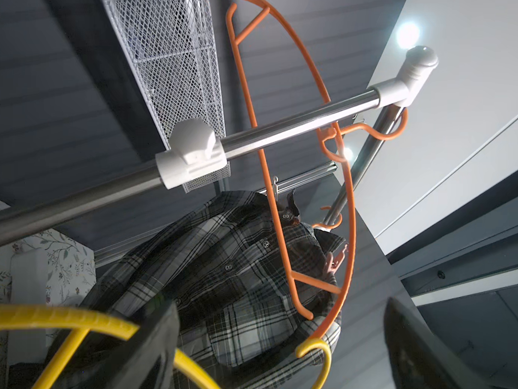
Measure the sideways offset of the grey plaid shirt seen at (210, 263) from the jaws. In metres, please.
Left by 0.129m
How far in front of the end effector tip, along its axis, is the grey plaid shirt seen at (210, 263)? In metres, please.
0.287m
